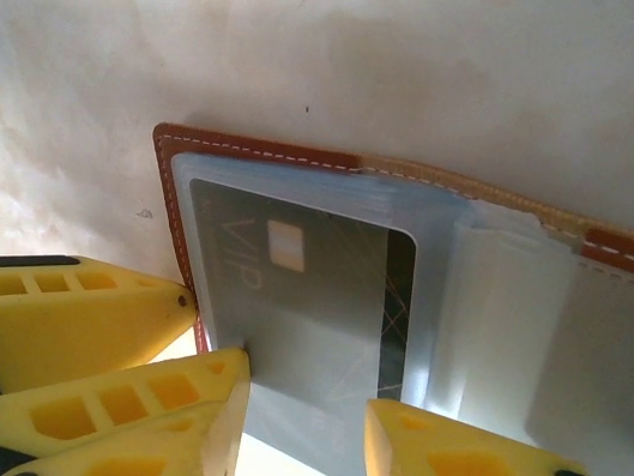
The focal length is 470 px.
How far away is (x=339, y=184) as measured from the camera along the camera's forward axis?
0.302 feet

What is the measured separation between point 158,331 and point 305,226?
2.88 inches

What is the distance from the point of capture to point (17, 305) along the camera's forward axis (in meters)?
0.11

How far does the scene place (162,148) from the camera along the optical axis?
0.13 m

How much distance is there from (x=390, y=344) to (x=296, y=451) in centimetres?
5.9

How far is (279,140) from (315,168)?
0.49 inches

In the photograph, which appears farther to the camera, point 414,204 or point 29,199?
point 29,199

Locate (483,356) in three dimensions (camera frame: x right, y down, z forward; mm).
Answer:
(32, 23, 92)

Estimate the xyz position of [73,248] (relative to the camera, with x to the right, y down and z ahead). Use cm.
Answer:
(-9.7, 0.4, 18.3)

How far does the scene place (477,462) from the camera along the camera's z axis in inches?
2.80

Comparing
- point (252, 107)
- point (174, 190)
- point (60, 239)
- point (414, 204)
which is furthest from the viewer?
point (60, 239)

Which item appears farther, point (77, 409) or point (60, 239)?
point (60, 239)

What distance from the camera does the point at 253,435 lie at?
14.6 centimetres

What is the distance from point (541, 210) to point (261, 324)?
0.225 feet

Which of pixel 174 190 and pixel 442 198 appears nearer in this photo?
pixel 442 198

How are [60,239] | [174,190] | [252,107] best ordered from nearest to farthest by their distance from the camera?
[252,107] < [174,190] < [60,239]

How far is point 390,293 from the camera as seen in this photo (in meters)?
0.09

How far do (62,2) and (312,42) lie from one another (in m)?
0.08

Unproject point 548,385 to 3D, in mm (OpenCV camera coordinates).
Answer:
(44, 28, 92)

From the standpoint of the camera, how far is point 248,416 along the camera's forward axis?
0.467ft

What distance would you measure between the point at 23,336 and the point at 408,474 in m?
0.10

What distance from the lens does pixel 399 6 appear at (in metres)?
0.08

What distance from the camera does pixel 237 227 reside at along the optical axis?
107 millimetres
